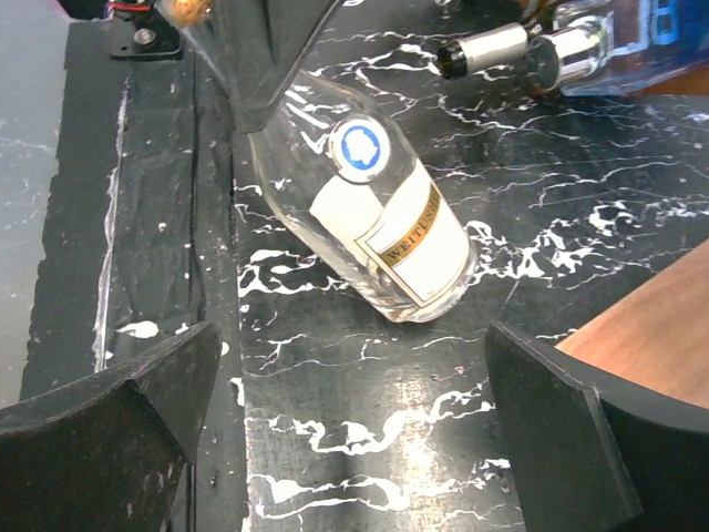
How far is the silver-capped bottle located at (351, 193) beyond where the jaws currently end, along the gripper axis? 11.5cm
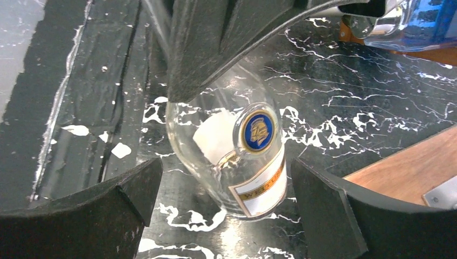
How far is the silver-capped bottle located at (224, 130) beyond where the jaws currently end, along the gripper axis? 1.2cm
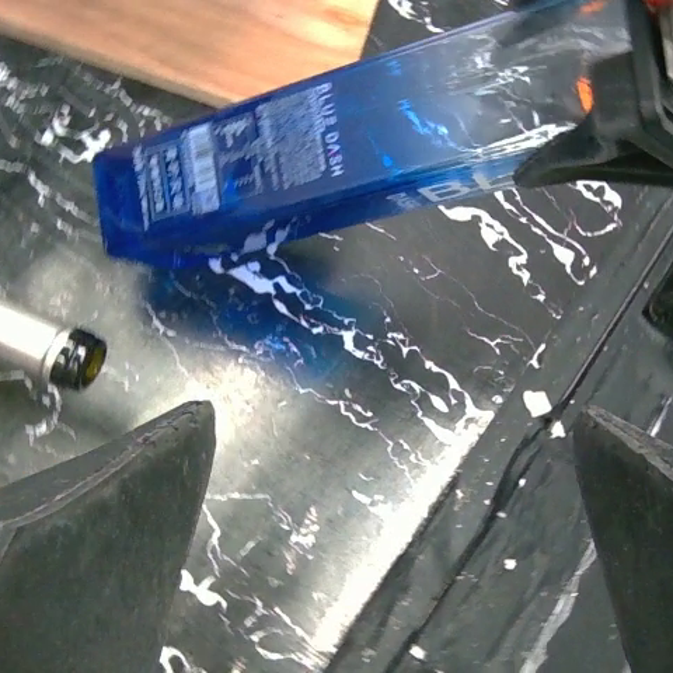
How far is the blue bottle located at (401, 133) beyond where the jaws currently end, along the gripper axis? 15.0cm
